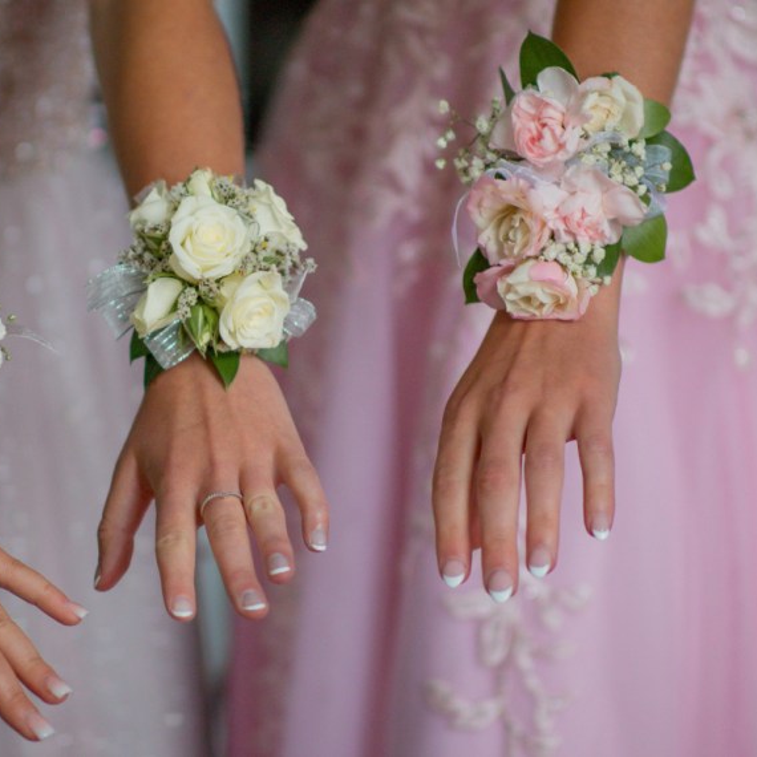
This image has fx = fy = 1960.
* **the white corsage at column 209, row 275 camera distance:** 97.3 cm
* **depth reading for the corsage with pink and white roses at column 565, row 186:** 97.7 cm
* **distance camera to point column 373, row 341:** 119.9 cm
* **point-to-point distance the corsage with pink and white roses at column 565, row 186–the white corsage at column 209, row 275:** 18.3 cm
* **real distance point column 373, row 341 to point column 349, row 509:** 10.3 cm
